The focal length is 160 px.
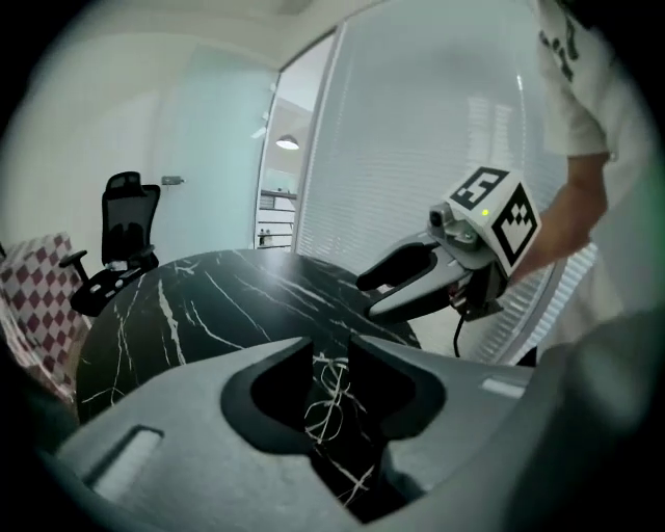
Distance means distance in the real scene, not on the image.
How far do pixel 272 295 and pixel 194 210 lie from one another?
4.907 ft

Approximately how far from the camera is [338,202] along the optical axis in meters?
0.72

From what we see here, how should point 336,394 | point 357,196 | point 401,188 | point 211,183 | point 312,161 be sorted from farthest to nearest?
point 211,183
point 312,161
point 357,196
point 401,188
point 336,394

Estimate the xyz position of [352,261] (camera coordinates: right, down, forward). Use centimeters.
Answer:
(9.7, -1.1, 71.0)

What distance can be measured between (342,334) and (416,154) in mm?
614

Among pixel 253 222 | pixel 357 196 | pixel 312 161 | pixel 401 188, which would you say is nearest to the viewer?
pixel 401 188

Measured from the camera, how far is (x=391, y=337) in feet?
1.15

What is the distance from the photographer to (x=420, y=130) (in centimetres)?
40.9

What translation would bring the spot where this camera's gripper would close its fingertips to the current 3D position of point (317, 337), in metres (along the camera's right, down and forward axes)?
(-0.038, 0.103, 0.204)

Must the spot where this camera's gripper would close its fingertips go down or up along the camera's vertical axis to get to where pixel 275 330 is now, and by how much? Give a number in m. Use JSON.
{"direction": "down", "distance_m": 0.088}

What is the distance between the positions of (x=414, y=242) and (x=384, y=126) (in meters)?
0.62

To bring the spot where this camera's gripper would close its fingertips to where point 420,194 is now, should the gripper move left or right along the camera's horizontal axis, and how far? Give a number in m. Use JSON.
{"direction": "right", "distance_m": 0.291}

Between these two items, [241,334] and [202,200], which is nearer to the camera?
[241,334]

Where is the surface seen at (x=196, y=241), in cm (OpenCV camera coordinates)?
(-136.0, -22.3, 129.0)

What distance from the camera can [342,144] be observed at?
2.140 feet

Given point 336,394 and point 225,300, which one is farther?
point 225,300

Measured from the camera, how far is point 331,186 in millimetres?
737

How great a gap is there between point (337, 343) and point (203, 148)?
182.0cm

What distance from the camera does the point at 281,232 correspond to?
7.484 ft

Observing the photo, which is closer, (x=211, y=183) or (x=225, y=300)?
(x=225, y=300)

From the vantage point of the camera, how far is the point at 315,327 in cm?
33.7

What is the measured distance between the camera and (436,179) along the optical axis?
0.41 meters

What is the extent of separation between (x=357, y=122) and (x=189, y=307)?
0.92 meters

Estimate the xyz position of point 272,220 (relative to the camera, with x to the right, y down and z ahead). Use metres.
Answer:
(-0.842, -0.615, 2.125)

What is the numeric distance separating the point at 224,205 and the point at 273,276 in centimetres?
139.6

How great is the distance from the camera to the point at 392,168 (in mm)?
514

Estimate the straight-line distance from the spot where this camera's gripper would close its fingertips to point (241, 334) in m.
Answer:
0.26
